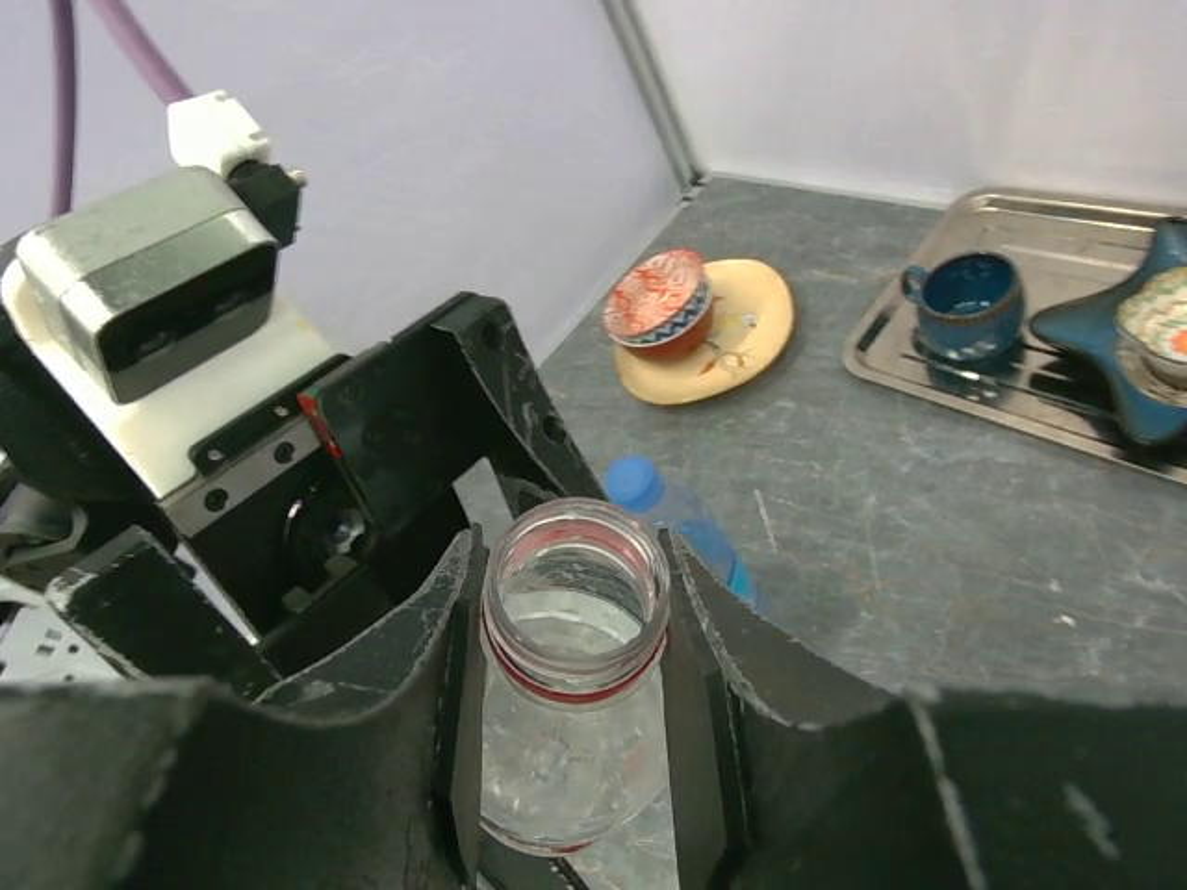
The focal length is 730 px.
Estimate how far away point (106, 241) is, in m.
0.141
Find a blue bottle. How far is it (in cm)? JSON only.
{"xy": [637, 486], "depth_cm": 43.0}
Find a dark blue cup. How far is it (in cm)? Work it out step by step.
Position in the image: (970, 301)
Endpoints: (955, 258), (978, 359)
Size in pixels = √((978 − 955)² + (359 − 258)²) = 104 px
Physical size ≈ 9.1 cm
Distance = focal length × physical size ÷ size in pixels = 730 × 9.1 ÷ 104 = 63.9 cm
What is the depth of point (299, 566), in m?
0.199
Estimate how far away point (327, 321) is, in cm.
77.5
